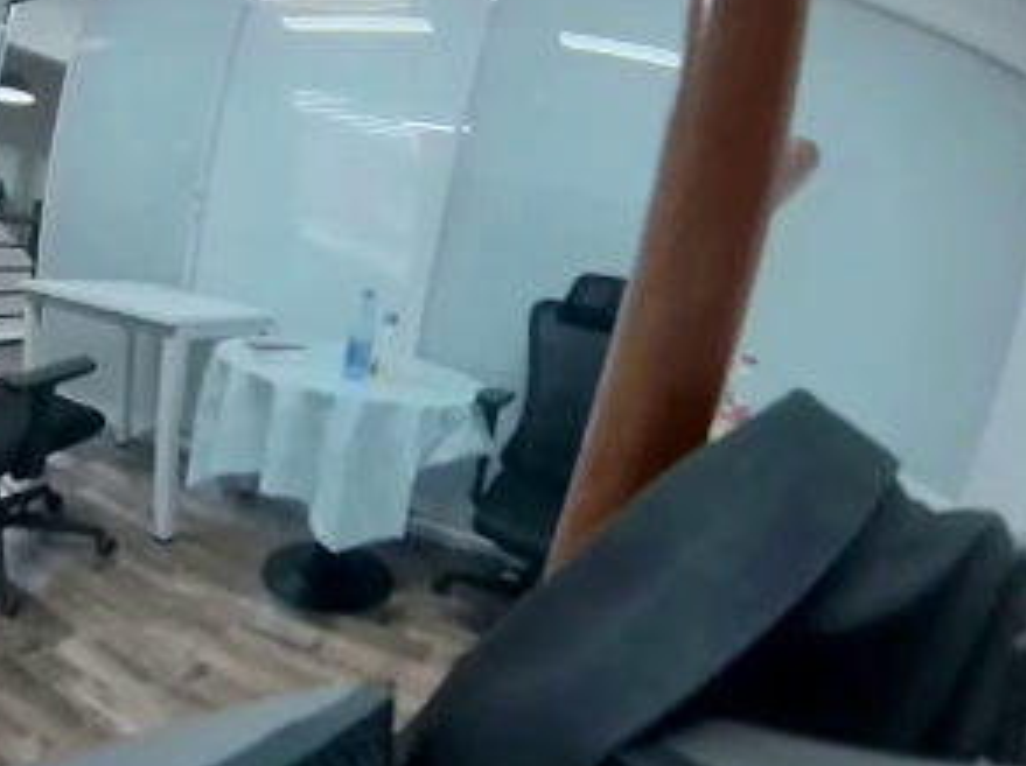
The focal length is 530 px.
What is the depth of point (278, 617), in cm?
147.6
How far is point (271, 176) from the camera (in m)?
1.964
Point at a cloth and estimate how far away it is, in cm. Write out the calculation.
Position in the image: (337, 445)
Endpoints: (319, 540), (352, 383)
Span in pixels = sqrt((352 - 319)^2 + (540 - 383)^2) = 160 px
True span ≈ 37.9 cm
Depth = focal length * true span / span in pixels = 530 * 37.9 / 160 = 125.5 cm
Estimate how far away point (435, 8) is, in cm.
168.4
